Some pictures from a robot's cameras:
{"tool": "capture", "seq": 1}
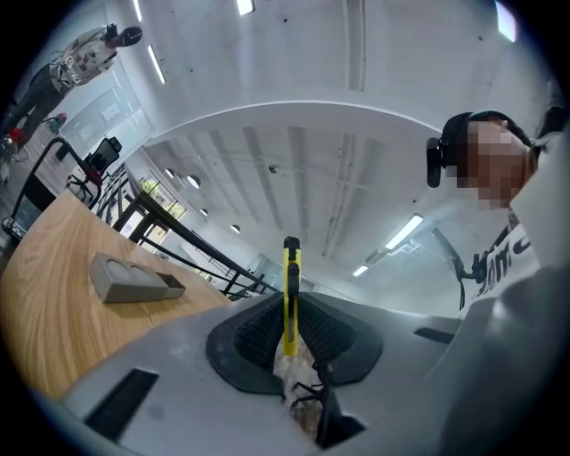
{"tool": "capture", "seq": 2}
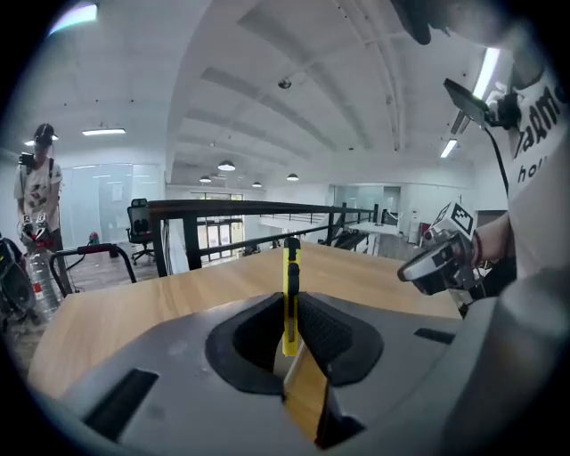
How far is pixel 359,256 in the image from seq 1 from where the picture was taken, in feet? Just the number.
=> 15.3
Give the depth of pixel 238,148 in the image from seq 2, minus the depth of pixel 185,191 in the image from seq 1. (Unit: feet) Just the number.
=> -3.5
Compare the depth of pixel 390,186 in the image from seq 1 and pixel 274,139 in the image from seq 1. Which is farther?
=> pixel 274,139 in the image from seq 1
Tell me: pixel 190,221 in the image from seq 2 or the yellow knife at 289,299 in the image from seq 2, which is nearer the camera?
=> yellow knife at 289,299 in the image from seq 2
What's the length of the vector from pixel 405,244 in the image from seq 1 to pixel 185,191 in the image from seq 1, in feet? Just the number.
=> 29.5
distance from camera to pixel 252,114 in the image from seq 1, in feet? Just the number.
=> 3.6
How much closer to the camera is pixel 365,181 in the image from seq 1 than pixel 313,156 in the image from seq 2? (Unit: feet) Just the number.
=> 12.3
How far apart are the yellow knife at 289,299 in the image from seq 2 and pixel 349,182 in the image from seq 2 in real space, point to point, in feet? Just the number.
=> 21.5
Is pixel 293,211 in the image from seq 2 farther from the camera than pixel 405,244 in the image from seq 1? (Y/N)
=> N.
